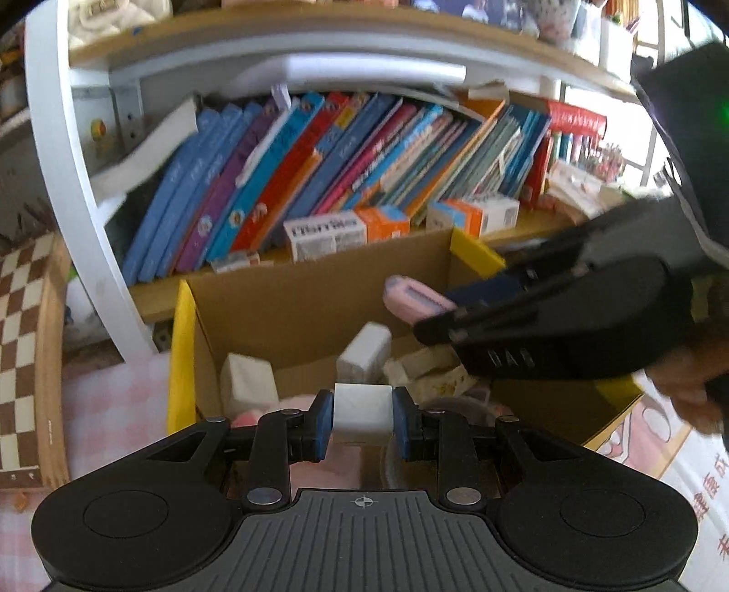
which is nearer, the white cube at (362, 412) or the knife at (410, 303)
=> the white cube
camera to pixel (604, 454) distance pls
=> 22.8 centimeters
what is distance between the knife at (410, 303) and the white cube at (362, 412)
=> 9.1 centimeters
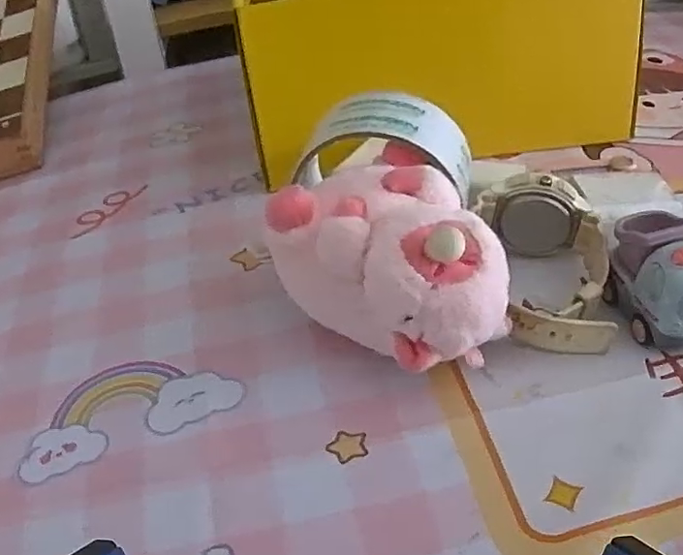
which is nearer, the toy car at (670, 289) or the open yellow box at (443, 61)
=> the toy car
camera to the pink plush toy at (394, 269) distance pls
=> 26.5 centimeters
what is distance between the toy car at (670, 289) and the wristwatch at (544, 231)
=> 7.7 centimeters
